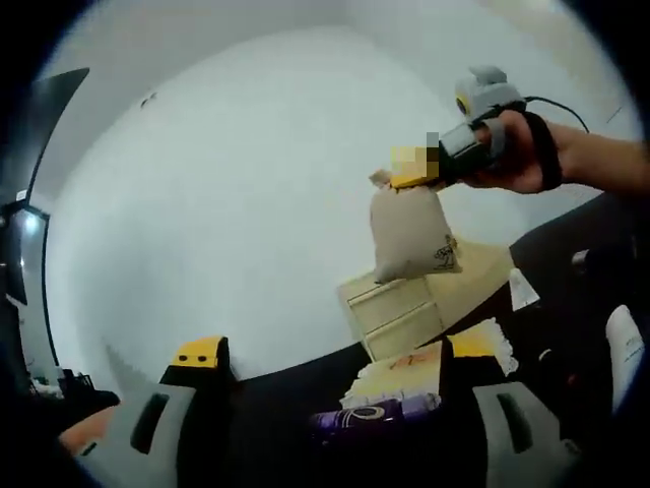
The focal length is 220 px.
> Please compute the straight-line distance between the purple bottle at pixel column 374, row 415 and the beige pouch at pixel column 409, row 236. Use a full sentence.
As the crow flies, the purple bottle at pixel column 374, row 415 to the beige pouch at pixel column 409, row 236 is 15.9 centimetres.
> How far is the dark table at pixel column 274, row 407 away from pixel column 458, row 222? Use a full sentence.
The actual distance between the dark table at pixel column 274, row 407 and pixel column 458, row 222 is close to 64.9 centimetres.
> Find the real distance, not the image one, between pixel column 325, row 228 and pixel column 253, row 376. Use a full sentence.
distance from pixel column 325, row 228 to pixel column 253, row 376 is roughly 44.3 centimetres
